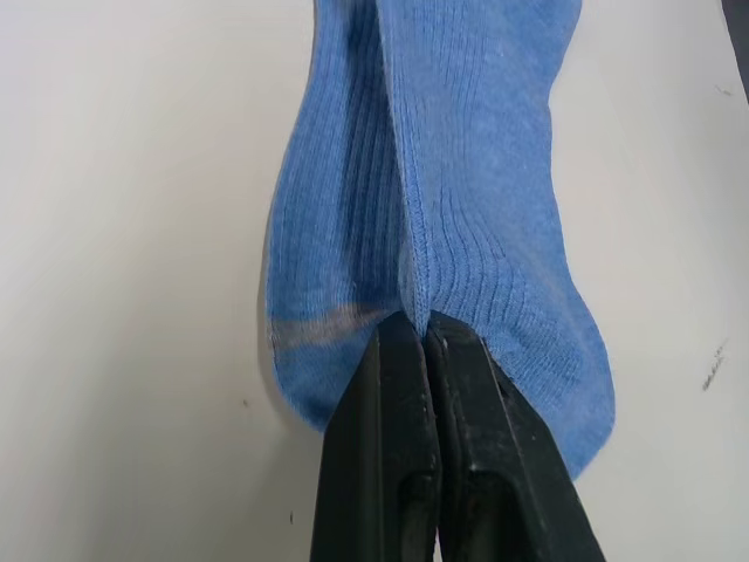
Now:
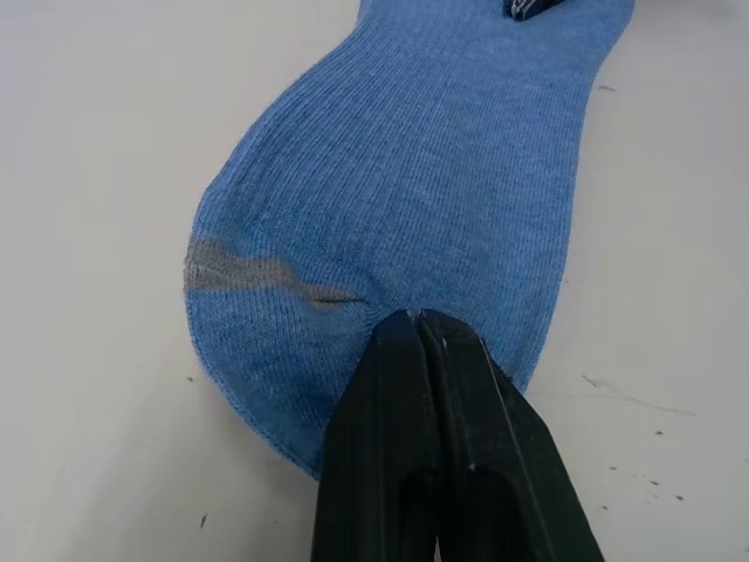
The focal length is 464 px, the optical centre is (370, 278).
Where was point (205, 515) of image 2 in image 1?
[291, 513]
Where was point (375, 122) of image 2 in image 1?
[365, 146]
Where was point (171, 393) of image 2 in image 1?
[232, 421]
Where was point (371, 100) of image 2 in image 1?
[357, 122]
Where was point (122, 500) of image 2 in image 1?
[212, 519]
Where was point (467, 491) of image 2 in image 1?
on the gripper
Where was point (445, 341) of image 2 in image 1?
on the gripper
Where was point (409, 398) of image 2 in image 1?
on the gripper
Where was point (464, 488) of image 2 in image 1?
on the gripper
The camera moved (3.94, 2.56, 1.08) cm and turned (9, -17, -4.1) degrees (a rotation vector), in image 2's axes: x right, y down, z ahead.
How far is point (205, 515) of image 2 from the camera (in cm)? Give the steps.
Match in image 1: (291, 513)
Lens distortion: small
With the camera's turn undone = (291, 513) rotated by (-9, 17, 4.1) degrees = (408, 608)
Parallax in x = 408 - 205 = 203 px
Pixels from centre = 408 - 370 = 38 px
Depth = (focal length * move right - pixels from centre * move ahead) / parallax = (464 * 3.94 - 38 * 1.08) / 203 = (1828.16 - 41.04) / 203 = 1787.12 / 203 = 8.8 cm
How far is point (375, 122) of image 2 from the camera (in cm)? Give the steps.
Match in image 1: (365, 146)
Lens distortion: small
With the camera's turn undone = (365, 146) rotated by (-9, 17, 4.1) degrees = (512, 223)
Parallax in x = 512 - 375 = 137 px
Pixels from centre = 512 - 370 = 142 px
Depth = (focal length * move right - pixels from centre * move ahead) / parallax = (464 * 3.94 - 142 * 1.08) / 137 = (1828.16 - 153.36) / 137 = 1674.8 / 137 = 12.2 cm
